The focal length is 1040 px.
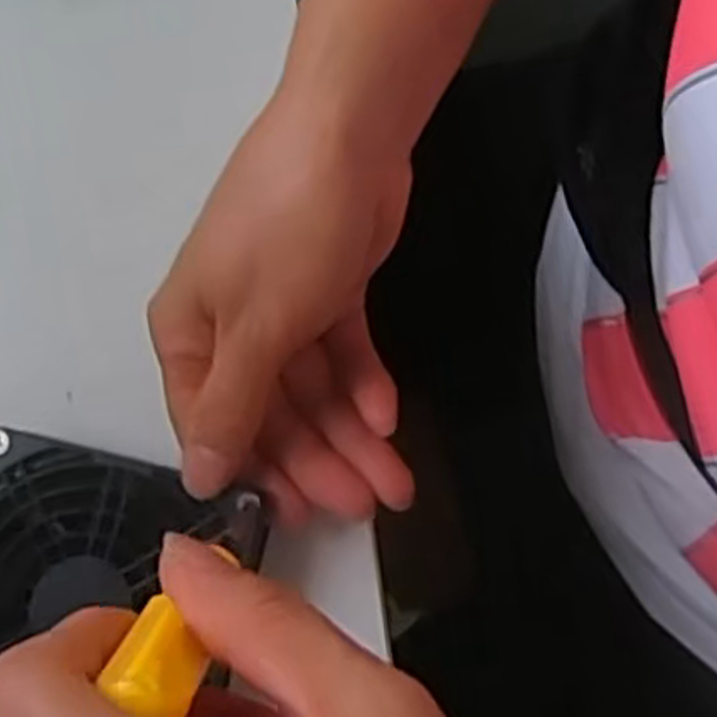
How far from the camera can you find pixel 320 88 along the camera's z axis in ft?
0.950

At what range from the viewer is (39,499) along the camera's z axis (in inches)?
13.48

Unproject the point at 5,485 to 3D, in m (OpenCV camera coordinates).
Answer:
(-0.110, 0.038, 0.343)

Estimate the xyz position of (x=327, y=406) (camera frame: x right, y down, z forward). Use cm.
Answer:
(-1.0, 1.4, 34.9)

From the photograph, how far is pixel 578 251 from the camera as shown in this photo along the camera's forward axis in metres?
0.474

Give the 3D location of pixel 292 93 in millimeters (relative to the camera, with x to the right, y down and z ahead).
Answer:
(-19, -78, 297)

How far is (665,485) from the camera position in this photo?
0.429m

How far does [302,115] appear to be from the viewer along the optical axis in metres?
0.293

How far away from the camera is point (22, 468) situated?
343mm

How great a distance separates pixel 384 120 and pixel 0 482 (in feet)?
0.542

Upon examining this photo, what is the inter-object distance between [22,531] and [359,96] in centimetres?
17.1

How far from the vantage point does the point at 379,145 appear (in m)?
0.307

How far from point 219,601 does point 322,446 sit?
128 mm

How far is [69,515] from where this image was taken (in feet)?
1.122

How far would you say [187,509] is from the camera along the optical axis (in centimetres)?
33.9
